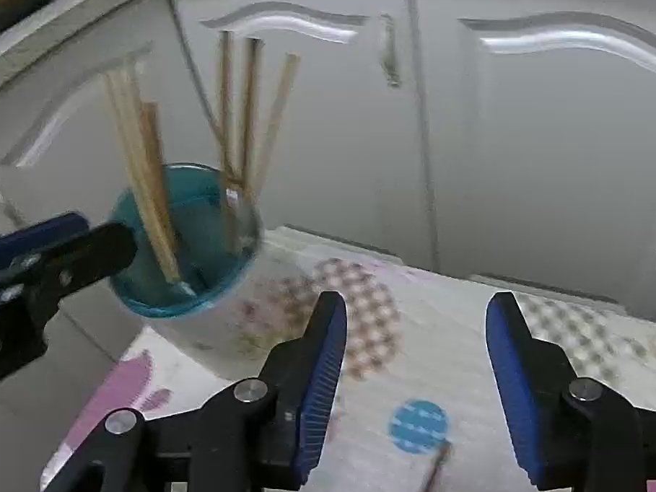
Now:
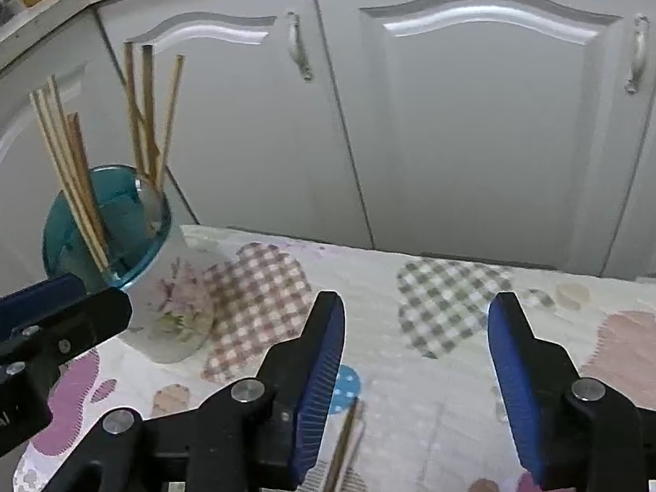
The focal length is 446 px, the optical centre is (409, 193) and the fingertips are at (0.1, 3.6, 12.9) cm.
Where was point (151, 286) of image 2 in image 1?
[232, 306]
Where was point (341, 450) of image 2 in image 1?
out of view
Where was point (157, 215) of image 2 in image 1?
[247, 229]
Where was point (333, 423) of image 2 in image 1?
[413, 462]
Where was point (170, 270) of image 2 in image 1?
[253, 290]
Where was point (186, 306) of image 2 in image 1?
[263, 326]
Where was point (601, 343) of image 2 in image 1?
out of view
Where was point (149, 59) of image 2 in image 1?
[254, 55]
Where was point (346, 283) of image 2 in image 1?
[433, 312]
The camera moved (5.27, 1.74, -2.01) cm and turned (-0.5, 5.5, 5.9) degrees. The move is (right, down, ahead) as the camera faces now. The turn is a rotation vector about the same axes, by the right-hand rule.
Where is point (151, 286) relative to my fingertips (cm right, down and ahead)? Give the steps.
Match in image 1: (232, 306)
Lens distortion: too large to triangulate
Depth ≈ 27.4 cm
Right of the camera ≈ -18.4 cm
Down from the camera ≈ 6.6 cm
From the fingertips = (right, down, depth) − fingertips = (-18.4, 6.6, 27.4) − (0.1, 3.6, 12.9) = (-18.5, 3.0, 14.5) cm
If I closed now, would that point be between the fingertips? no
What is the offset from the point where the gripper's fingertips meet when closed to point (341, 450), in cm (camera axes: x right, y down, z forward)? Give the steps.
Match in image 1: out of view, so can't triangulate
Depth ≈ 26.9 cm
Right of the camera ≈ -4.7 cm
Down from the camera ≈ 17.8 cm
From the fingertips = (right, down, depth) − fingertips = (-4.7, 17.8, 26.9) − (0.1, 3.6, 12.9) = (-4.8, 14.2, 14.0) cm
If I closed now, would that point be between the fingertips? no
